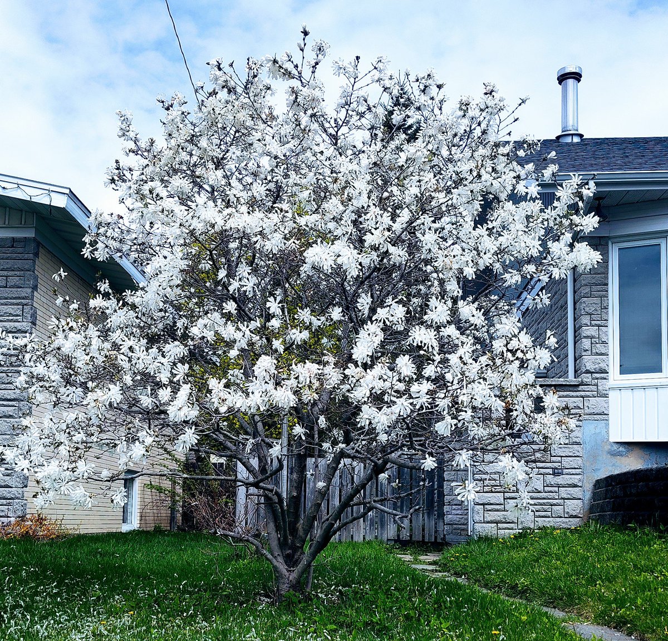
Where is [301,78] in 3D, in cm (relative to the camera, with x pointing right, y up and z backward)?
(-28, 209, -643)

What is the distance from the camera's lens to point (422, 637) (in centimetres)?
447

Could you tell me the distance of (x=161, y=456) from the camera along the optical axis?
14.7 metres

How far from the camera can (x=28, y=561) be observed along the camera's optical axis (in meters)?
7.07

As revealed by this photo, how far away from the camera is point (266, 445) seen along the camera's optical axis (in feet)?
20.0

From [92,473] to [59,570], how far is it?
2280mm

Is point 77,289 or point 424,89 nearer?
point 424,89

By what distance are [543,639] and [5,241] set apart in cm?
845

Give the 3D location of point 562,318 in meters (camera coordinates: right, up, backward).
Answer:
(3.41, 0.02, -11.12)

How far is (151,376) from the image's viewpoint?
5.89 metres

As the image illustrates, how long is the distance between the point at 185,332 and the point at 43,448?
1.55 meters

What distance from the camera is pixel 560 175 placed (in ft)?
30.7

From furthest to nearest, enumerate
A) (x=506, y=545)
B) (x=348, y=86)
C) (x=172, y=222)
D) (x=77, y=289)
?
(x=77, y=289) > (x=506, y=545) > (x=348, y=86) > (x=172, y=222)

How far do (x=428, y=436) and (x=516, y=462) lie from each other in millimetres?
921

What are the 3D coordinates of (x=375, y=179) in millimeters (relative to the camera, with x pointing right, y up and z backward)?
(332, 1127, -5965)

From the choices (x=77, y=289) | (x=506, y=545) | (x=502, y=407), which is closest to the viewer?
(x=502, y=407)

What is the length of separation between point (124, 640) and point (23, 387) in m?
2.65

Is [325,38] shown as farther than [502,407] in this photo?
Yes

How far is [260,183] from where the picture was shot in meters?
6.45

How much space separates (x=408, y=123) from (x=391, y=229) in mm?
1777

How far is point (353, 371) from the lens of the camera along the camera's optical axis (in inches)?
180

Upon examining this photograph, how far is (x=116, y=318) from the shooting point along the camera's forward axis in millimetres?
6266

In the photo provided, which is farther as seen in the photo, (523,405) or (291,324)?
(291,324)
